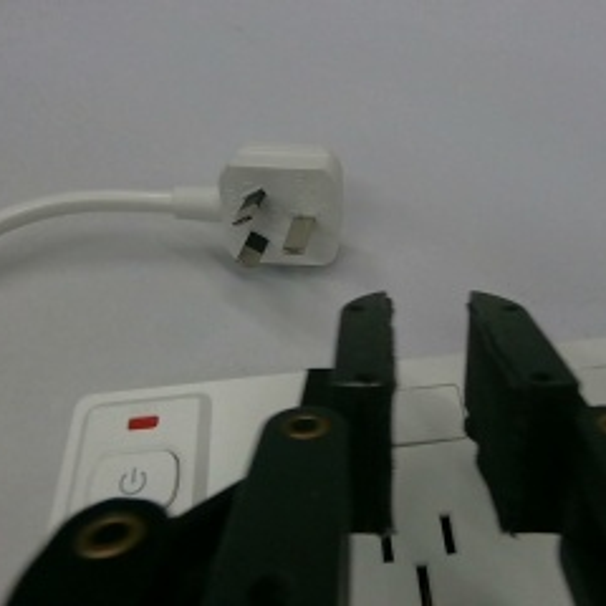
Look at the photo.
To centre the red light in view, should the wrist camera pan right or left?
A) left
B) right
A)
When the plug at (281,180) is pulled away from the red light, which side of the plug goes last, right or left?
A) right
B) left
B)
